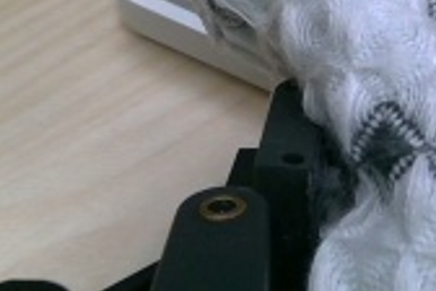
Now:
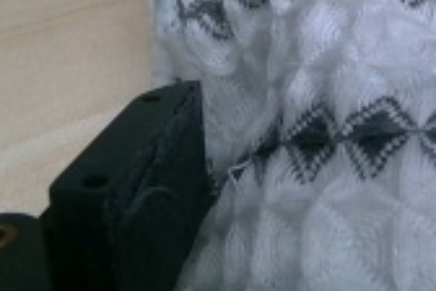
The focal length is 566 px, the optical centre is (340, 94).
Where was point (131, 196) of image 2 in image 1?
on the gripper
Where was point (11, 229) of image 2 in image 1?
on the gripper
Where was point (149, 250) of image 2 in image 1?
on the gripper
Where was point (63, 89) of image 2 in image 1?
out of view
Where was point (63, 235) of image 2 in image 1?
on the gripper
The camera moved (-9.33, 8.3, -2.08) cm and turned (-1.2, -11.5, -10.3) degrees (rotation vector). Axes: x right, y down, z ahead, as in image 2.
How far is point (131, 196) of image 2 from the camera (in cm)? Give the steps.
In image 1: it moves with the camera, so can't triangulate
Estimated depth ~ 6.7 cm
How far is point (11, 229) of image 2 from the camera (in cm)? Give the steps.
In image 1: it moves with the camera, so can't triangulate
Estimated depth ~ 6.4 cm
